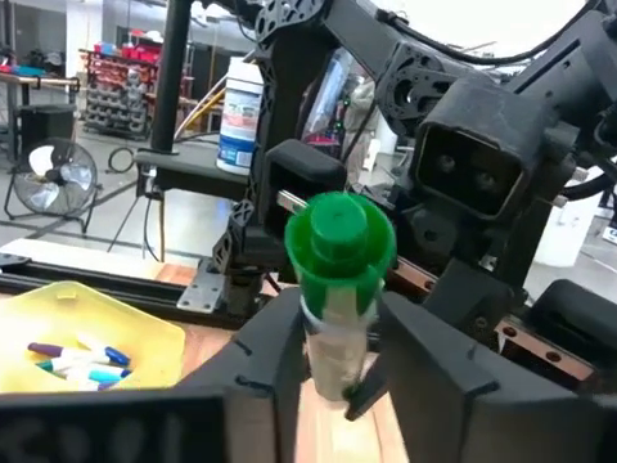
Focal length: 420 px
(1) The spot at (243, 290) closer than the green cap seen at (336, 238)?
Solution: no
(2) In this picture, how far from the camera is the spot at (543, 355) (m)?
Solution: 0.183 meters from the camera.
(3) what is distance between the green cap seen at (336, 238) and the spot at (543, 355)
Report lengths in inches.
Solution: They're about 6.2 inches apart.
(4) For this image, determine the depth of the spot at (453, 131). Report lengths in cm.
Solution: That's 17.0 centimeters.
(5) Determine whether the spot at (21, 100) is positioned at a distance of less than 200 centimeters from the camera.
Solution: no
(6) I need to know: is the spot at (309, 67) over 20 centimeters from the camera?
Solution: yes
